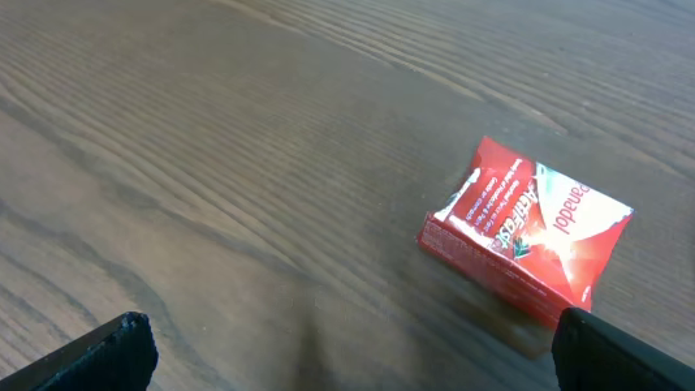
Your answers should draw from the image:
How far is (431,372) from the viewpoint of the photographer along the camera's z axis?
0.20 metres

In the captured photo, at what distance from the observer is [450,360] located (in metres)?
0.20

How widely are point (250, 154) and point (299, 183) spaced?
41 mm

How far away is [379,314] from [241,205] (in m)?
0.10

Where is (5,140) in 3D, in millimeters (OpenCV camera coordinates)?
(-232, -38, 281)

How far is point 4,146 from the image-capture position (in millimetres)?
278

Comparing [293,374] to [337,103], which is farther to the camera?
[337,103]

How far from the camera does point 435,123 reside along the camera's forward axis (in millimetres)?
294

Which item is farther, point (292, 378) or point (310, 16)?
point (310, 16)

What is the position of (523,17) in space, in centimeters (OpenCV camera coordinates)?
(15.8, -16.0, 37.4)

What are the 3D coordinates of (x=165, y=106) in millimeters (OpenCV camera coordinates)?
(-131, -64, 301)

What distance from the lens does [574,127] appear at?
0.963 feet

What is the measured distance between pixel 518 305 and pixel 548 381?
3.5 cm

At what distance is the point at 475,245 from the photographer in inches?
8.00

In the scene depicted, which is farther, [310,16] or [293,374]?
[310,16]

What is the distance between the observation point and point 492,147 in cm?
23.3

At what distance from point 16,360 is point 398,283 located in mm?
189

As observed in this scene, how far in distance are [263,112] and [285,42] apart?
8.5 cm

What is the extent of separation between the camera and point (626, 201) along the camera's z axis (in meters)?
0.26

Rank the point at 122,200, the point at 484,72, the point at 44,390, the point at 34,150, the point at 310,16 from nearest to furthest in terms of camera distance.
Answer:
the point at 44,390, the point at 122,200, the point at 34,150, the point at 484,72, the point at 310,16

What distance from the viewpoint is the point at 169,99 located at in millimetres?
306

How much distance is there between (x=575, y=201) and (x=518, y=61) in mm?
167

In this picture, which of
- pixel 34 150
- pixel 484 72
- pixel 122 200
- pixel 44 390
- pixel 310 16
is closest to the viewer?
pixel 44 390
